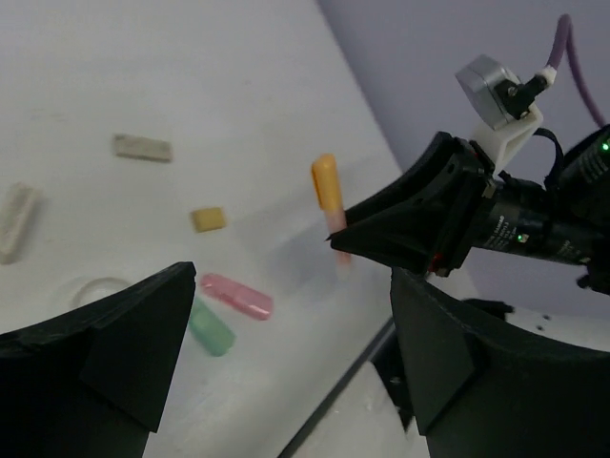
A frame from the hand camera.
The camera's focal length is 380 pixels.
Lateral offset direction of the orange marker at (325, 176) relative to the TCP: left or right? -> Right.
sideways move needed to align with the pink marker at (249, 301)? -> Left 54mm.
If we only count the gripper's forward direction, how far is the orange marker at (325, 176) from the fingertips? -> 133mm.
